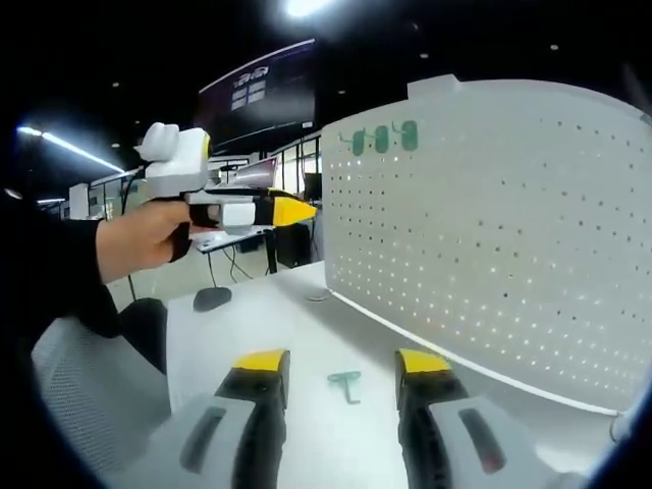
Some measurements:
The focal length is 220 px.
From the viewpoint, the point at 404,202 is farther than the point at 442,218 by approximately 0.041 metres.
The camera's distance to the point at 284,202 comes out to 0.218 metres.
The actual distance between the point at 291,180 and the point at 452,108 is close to 4.915 metres.
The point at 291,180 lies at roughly 4.739 metres from the camera.
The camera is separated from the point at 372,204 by 0.343 metres.
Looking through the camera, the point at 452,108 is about 0.197 metres away.
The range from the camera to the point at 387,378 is 0.249 metres.
